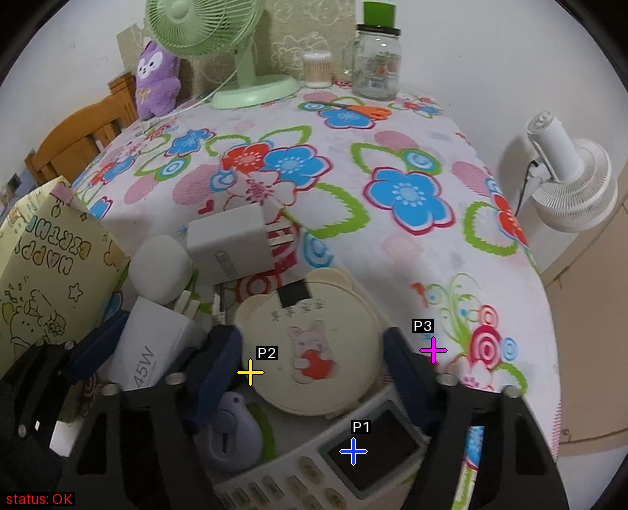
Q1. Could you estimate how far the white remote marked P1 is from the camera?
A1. ~8.1 centimeters

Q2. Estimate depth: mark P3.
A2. ~12.0 centimeters

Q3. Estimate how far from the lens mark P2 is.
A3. ~11.0 centimeters

